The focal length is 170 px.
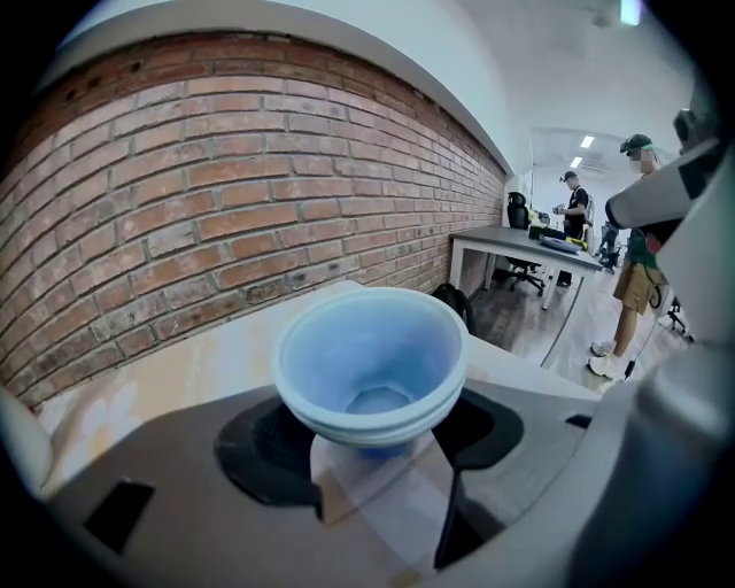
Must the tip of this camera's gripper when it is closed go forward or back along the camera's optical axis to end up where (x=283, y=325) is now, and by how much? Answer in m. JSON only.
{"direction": "forward", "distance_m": 0.117}

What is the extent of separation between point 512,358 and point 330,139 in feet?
1.998

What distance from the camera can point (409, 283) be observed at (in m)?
0.819

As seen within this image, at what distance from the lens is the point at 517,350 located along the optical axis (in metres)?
1.002

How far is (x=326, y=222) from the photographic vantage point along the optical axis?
467mm

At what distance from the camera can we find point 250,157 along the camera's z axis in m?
0.290

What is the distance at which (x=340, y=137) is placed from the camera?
1.315ft

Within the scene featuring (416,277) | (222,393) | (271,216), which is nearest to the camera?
(222,393)

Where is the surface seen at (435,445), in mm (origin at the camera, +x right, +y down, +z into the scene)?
(44, 98, 87)

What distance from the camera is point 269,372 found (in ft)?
0.505

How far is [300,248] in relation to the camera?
0.441 meters

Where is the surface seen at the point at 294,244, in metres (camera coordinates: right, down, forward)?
(-0.193, -0.129, 0.427)

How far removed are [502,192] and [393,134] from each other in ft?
6.796

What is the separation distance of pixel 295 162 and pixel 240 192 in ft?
0.509

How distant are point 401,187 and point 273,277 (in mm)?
559

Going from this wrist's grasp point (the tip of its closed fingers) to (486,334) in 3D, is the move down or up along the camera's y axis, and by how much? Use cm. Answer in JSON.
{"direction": "down", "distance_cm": 27.6}

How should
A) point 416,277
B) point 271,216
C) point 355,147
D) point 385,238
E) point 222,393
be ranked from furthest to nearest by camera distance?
point 416,277 → point 385,238 → point 355,147 → point 271,216 → point 222,393

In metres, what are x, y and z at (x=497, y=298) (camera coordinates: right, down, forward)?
(1.444, 0.056, 1.682)

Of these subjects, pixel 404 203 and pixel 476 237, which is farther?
pixel 476 237

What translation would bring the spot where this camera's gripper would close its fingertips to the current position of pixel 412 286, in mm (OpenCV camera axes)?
(213, -86, 737)

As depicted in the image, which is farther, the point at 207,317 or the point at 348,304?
the point at 207,317

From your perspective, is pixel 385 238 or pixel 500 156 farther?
pixel 500 156

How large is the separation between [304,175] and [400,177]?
1.244 feet

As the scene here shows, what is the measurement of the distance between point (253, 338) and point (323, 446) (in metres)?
0.178

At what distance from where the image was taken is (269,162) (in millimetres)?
319

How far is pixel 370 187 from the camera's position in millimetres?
522

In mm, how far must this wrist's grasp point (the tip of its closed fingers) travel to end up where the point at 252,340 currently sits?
184
